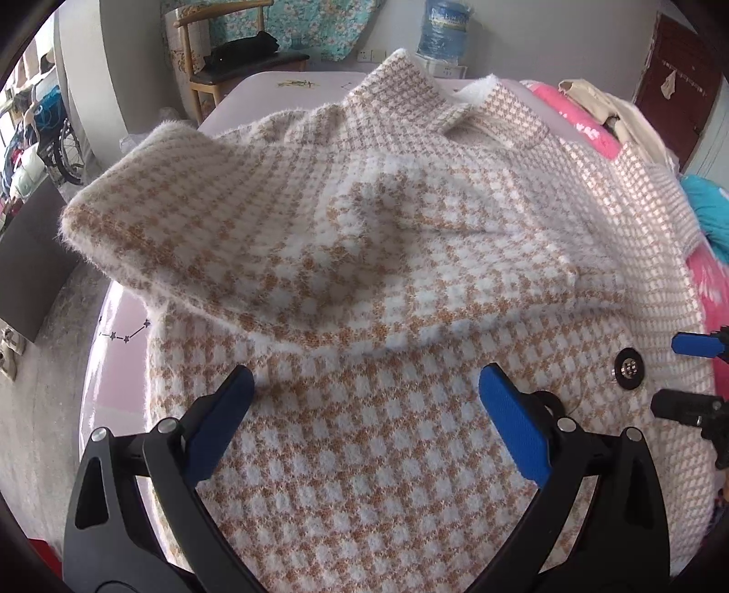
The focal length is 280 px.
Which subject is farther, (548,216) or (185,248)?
(548,216)

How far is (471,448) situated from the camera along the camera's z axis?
0.104 meters

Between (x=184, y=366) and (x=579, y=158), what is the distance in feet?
1.476

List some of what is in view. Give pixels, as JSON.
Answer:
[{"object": "pale bed", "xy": [114, 365]}]

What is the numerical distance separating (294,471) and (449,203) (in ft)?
0.534

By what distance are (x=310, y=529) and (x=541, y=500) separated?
9.2 centimetres

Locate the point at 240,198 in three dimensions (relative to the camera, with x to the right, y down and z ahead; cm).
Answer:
(-7.3, -5.5, 14.5)

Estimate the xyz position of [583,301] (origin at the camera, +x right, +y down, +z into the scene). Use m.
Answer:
(0.132, 0.005, 0.133)

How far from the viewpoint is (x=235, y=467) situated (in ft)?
0.308

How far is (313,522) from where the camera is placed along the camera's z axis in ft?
0.282

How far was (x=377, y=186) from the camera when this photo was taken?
6.02 inches

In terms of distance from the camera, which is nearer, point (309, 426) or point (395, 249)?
point (309, 426)

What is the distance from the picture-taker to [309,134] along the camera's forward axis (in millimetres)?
217

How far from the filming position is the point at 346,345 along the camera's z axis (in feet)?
0.387

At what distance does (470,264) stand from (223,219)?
0.127m

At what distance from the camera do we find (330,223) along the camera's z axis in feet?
0.466

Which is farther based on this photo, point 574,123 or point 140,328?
point 574,123

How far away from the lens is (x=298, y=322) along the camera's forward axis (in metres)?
0.113
